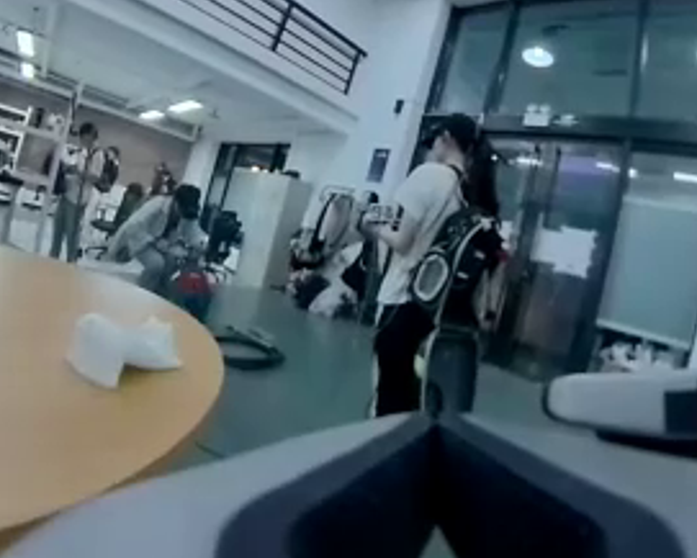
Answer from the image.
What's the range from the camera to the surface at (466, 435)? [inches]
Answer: about 3.5 inches
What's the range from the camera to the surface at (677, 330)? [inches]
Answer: about 81.9 inches
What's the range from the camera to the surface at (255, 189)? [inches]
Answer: about 173.3 inches
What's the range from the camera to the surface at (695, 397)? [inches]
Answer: about 5.1 inches
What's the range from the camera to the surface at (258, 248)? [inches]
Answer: about 167.5 inches
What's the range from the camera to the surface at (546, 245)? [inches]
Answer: about 110.8 inches
